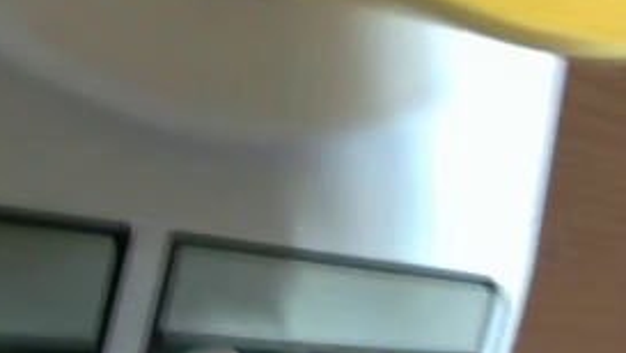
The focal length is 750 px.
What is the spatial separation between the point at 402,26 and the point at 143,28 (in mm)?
42

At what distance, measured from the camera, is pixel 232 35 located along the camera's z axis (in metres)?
0.10

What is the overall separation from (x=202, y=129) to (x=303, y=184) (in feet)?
0.06

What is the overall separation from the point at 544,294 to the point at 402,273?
0.209ft

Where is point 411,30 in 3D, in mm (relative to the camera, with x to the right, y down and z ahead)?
(16, -24, 120)

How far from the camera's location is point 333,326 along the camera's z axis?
0.401 feet

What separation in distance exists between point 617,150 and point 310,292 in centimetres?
10.6

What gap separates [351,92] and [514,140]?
0.122 feet

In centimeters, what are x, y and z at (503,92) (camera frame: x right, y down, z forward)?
(3.4, -1.5, 13.3)

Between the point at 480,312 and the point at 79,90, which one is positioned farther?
the point at 480,312

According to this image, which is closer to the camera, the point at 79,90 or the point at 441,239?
the point at 79,90

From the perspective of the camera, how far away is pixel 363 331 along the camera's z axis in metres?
0.12

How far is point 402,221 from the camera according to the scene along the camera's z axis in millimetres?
126

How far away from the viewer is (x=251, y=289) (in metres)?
0.11

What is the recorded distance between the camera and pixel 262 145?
110 mm

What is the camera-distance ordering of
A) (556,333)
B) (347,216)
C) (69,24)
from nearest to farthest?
1. (69,24)
2. (347,216)
3. (556,333)

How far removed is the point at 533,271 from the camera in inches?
6.83

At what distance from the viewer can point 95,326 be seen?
103 millimetres

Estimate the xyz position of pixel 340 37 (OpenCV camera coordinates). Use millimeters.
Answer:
(4, -21, 114)

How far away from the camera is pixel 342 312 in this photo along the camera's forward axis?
0.12m

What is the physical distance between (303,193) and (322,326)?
2.3 centimetres

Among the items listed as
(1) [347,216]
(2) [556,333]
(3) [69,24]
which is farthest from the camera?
(2) [556,333]

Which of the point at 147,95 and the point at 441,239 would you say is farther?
the point at 441,239
